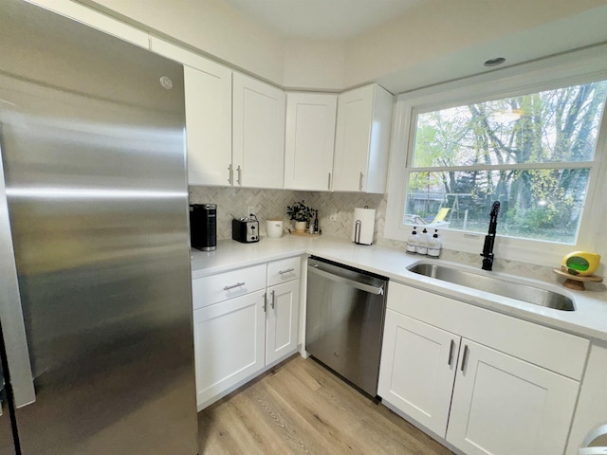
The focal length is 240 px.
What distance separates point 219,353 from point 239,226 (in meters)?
0.91

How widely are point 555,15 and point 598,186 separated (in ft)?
2.93

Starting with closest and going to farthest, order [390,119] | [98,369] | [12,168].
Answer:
[12,168] → [98,369] → [390,119]

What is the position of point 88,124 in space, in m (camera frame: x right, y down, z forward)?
(-0.64, -0.31, 0.71)

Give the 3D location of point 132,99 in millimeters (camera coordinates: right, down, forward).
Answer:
(-567, -426, 790)

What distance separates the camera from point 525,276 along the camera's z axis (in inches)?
57.2

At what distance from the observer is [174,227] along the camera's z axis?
3.08ft

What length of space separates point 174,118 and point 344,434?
1.83 metres

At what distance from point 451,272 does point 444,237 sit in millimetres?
289

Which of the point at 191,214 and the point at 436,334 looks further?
the point at 191,214

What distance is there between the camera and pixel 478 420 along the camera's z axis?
1153mm

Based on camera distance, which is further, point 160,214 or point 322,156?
point 322,156

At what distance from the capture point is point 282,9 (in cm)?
152

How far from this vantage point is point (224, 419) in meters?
1.44

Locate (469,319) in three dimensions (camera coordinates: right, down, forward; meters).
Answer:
(0.80, 0.44, 1.15)

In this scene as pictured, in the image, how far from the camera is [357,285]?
153 cm

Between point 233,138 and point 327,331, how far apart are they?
1521 millimetres

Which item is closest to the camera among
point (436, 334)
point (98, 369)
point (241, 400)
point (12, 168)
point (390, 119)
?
point (12, 168)

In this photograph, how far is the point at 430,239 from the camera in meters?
1.75

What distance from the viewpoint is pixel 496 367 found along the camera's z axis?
3.54 ft

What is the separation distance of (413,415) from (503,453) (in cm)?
40

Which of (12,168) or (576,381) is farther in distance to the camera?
(576,381)

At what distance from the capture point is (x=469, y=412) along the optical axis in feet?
3.86
